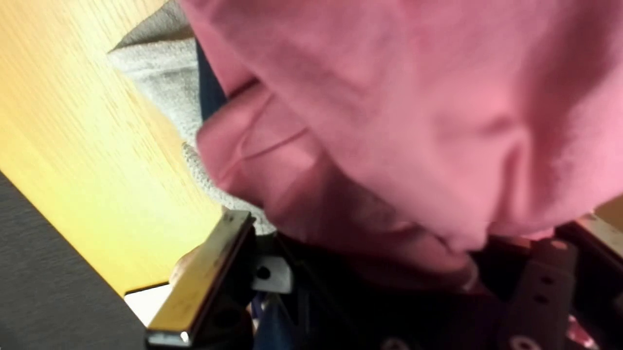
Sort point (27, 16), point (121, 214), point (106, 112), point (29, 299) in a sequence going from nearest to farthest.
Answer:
point (27, 16) → point (106, 112) → point (121, 214) → point (29, 299)

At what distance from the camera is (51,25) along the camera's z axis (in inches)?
11.74

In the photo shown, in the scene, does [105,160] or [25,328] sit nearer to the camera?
[105,160]

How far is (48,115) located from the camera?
13.46 inches

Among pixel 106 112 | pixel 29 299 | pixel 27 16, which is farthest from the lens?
pixel 29 299

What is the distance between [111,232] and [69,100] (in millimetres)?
173

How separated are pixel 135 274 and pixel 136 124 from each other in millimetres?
235

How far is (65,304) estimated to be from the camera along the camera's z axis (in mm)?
1434

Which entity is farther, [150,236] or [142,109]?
[150,236]

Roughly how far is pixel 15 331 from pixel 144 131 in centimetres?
170.3

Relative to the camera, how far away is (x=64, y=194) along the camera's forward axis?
1.299 ft

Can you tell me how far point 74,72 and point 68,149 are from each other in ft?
0.289

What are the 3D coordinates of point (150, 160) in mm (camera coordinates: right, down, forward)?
(-174, -17, 385)

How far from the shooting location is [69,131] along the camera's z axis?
13.92 inches

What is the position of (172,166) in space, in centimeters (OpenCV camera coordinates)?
(-15.4, -1.1, 39.4)

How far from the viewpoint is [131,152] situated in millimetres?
377

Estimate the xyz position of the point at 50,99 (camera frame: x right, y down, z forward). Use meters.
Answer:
(-0.243, -0.072, 0.333)

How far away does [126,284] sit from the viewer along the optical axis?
0.497m

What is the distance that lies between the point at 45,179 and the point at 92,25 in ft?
0.600

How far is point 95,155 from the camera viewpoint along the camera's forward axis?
37.3 centimetres

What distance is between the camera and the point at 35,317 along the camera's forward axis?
145.9 cm

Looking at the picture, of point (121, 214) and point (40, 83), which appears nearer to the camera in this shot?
point (40, 83)

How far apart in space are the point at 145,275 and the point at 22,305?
1.349 metres
